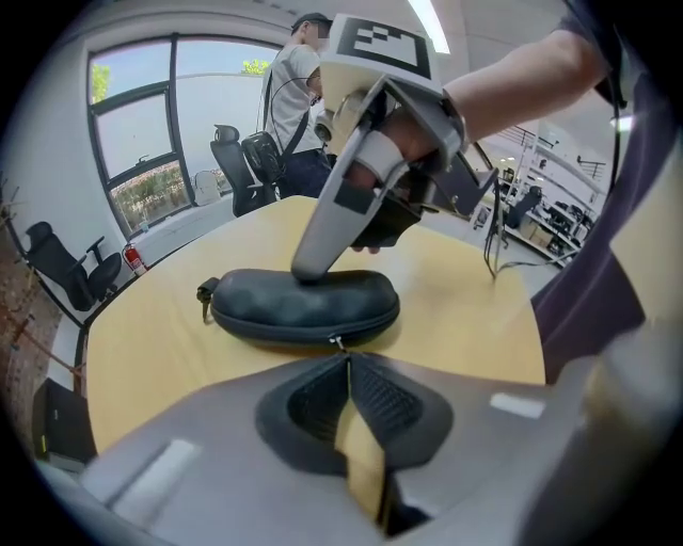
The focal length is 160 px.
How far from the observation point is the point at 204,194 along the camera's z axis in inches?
54.32

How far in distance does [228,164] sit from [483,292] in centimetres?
156.7

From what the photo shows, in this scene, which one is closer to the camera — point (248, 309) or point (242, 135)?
point (248, 309)

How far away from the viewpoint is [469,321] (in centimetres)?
16.5

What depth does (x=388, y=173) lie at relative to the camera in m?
0.10

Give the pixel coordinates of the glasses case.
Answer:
[304,302]

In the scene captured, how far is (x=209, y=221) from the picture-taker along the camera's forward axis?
58.88 inches

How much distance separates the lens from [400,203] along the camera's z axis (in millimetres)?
139

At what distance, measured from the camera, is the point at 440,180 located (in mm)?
115

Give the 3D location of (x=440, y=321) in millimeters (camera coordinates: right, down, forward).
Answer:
(112, 59, 167)

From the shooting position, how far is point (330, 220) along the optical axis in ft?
0.36

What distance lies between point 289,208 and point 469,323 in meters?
0.43

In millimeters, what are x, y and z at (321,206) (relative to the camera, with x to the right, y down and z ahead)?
(-16, -46, 109)

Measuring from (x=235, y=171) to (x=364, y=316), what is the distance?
1499 millimetres

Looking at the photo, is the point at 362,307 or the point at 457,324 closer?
the point at 362,307

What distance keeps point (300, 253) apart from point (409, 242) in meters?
0.23

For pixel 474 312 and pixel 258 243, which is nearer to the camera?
pixel 474 312

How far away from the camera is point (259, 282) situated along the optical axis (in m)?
0.12
